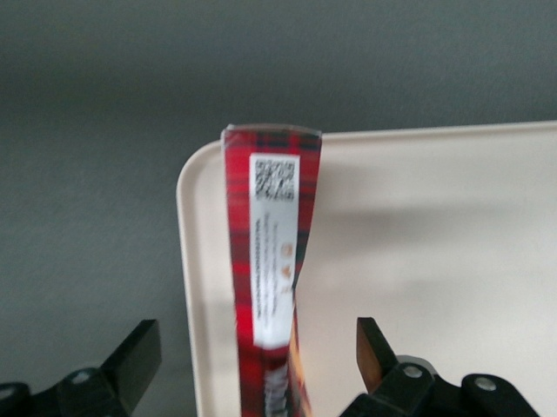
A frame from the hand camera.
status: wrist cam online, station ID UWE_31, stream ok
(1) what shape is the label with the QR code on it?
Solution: long, narrow rectangle
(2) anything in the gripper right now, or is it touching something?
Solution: nothing visible between the fingers
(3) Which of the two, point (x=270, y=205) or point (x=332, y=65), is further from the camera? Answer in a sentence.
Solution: It's point (x=332, y=65).
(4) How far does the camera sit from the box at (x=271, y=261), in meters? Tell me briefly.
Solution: Roughly 0.132 m from the viewpoint.
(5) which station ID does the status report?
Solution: The station ID is UWE_31.
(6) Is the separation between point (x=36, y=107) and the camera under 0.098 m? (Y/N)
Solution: N
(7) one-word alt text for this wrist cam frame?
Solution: Packaging
